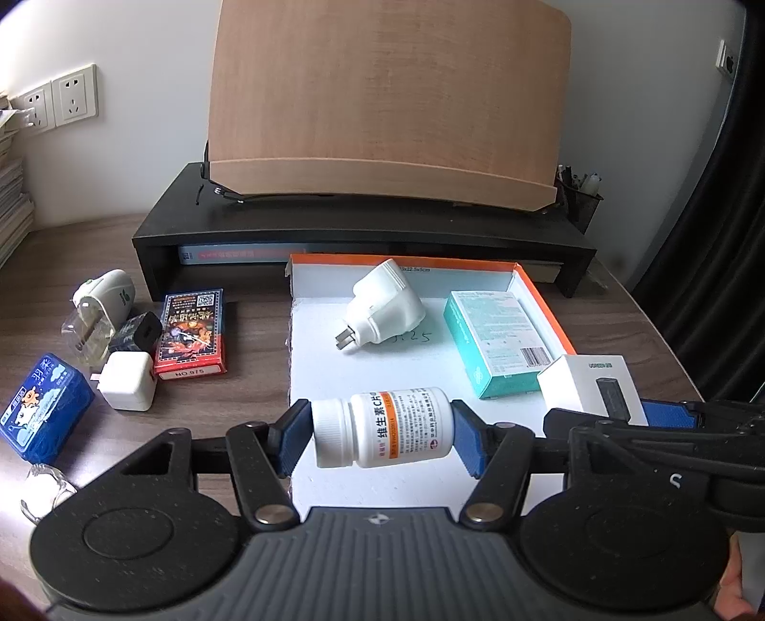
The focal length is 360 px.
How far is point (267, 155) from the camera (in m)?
0.302
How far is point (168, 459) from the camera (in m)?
0.081
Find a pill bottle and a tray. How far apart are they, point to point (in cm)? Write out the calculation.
Pill bottle: pixel (383, 427), depth ≈ 12.8 cm
Tray: pixel (306, 382), depth ≈ 26.7 cm
Difference in the image plane ≈ 5.8 cm
Depth difference = 26.7 − 12.8 = 13.9 cm
Distance = √(difference in the image plane² + depth difference²) = √(5.8² + 13.9²) = 15.1 cm
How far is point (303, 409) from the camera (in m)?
0.126
